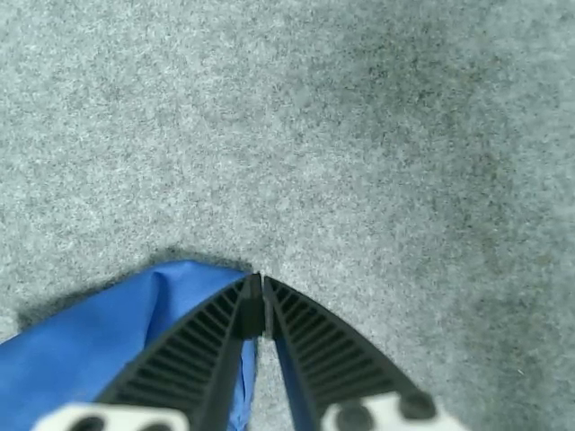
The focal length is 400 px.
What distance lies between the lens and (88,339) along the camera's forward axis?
8.64 inches

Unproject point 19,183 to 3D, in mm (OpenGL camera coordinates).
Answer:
(-166, 21, -253)

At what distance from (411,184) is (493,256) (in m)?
0.062

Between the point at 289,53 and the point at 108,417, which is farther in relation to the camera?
the point at 289,53

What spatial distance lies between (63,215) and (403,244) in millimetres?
208

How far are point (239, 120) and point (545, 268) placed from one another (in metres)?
0.193

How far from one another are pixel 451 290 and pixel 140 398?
0.200m

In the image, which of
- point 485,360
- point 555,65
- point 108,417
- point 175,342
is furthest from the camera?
point 485,360

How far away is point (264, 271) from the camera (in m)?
0.244

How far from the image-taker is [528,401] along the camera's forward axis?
0.789ft

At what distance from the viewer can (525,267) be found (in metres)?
0.230

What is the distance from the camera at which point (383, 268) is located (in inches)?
9.37

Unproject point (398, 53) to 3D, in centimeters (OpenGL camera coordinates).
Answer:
(6.1, 8.9, -22.2)

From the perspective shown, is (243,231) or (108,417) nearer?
(108,417)

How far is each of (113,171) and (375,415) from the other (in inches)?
8.68

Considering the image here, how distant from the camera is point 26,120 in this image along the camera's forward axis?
0.247 meters

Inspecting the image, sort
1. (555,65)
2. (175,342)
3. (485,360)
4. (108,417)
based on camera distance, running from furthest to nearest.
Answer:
(485,360) > (555,65) > (175,342) > (108,417)

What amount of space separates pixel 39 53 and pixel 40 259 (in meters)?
0.125

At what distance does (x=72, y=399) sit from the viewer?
210 mm

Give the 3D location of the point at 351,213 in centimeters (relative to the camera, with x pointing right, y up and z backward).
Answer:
(3.8, 0.2, -23.5)

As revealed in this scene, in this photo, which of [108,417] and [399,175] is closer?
[108,417]

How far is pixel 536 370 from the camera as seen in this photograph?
0.237 metres

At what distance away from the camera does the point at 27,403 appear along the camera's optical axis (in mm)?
214
